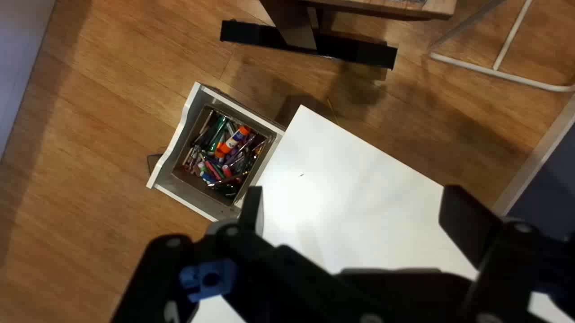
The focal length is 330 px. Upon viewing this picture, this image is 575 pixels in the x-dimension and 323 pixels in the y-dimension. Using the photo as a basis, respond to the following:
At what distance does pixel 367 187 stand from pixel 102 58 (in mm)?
1362

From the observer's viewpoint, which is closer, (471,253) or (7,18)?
(471,253)

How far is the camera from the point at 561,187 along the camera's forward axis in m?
1.125

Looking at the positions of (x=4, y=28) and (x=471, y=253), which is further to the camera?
(x=4, y=28)

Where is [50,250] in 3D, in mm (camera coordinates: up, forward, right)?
(-415, 1557, -1133)

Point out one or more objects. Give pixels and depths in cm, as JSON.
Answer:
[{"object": "counter", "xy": [332, 202], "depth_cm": 58.5}, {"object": "open drawer", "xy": [177, 135], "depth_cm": 89.6}]

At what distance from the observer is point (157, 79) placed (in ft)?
4.573

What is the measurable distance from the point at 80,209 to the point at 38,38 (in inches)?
30.28

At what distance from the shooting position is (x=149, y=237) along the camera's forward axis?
1.473 meters

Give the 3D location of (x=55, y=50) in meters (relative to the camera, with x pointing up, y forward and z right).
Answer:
(0.497, 1.445, -1.026)

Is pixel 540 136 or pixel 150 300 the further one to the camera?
pixel 540 136

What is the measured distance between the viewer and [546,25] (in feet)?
3.774

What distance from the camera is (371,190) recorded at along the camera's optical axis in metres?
0.571

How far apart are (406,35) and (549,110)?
57.5 centimetres

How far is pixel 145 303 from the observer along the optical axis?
0.275 ft

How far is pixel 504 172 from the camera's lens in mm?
1234

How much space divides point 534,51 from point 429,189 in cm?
98.0

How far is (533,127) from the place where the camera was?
47.32 inches
